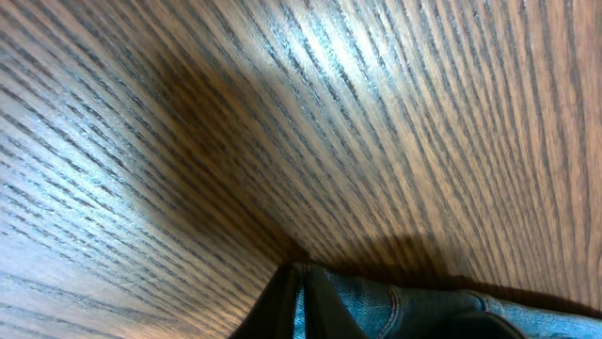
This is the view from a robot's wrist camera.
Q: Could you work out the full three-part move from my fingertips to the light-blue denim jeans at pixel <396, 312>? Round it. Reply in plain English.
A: Getting the fingertips onto the light-blue denim jeans at pixel <396, 312> requires moving 4 centimetres to the right, 2 centimetres down and 1 centimetre forward.
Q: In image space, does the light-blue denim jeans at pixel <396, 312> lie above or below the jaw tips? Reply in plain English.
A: The light-blue denim jeans at pixel <396, 312> appears below the jaw tips in the camera image.
